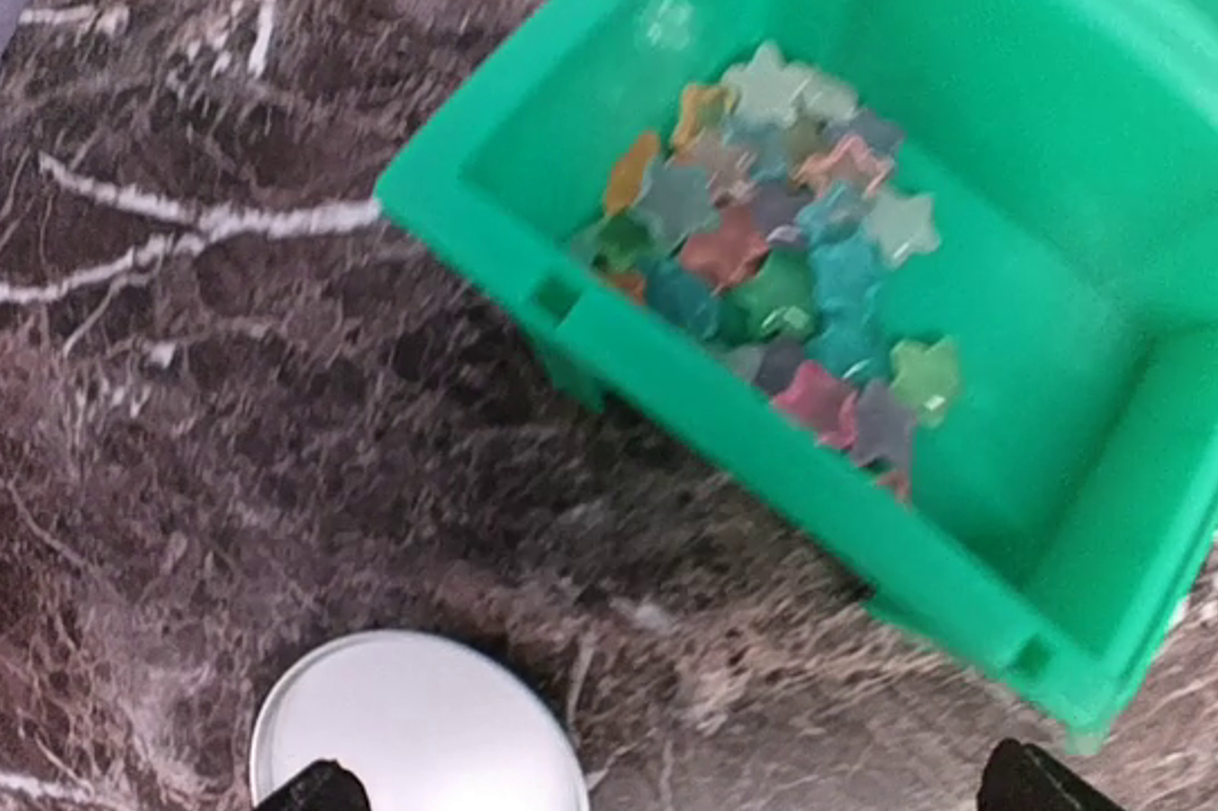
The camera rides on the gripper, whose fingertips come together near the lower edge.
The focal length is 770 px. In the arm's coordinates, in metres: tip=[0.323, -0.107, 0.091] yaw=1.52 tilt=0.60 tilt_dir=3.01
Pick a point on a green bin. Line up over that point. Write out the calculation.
Green bin: at (1111, 48)
Going straight down, the gripper lands at: (659, 688)
Error right in the picture ≈ 0.089 m
Error up in the picture ≈ 0.125 m
Picture right, in the arm's axes = (cos(yaw), sin(yaw)) = (cos(1.52), sin(1.52)) = (0.051, 0.999)
Picture up, in the arm's axes = (-sin(yaw), cos(yaw)) = (-0.999, 0.051)
Move = error right * picture right + error up * picture up = 0.089 * (0.051, 0.999) + 0.125 * (-0.999, 0.051) = (-0.120, 0.095) m
Goal = tip + move = (0.323, -0.107) + (-0.120, 0.095) = (0.203, -0.012) m
Distance to move = sqrt((-0.120)^2 + 0.095^2) = 0.153 m
Already lined up (within 0.02 m)? 0.153 >= 0.02, so no
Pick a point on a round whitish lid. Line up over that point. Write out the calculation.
Round whitish lid: at (470, 776)
Going straight down, the gripper lands at: (659, 688)
Error right in the picture ≈ -0.045 m
Error up in the picture ≈ -0.022 m
Picture right, in the arm's axes = (cos(yaw), sin(yaw)) = (cos(1.52), sin(1.52)) = (0.051, 0.999)
Picture up, in the arm's axes = (-sin(yaw), cos(yaw)) = (-0.999, 0.051)
Move = error right * picture right + error up * picture up = -0.045 * (0.051, 0.999) + (-0.022) * (-0.999, 0.051) = (0.020, -0.046) m
Goal = tip + move = (0.323, -0.107) + (0.020, -0.046) = (0.343, -0.153) m
Distance to move = sqrt(0.020^2 + (-0.046)^2) = 0.050 m
Already lined up (within 0.02 m)? 0.050 >= 0.02, so no
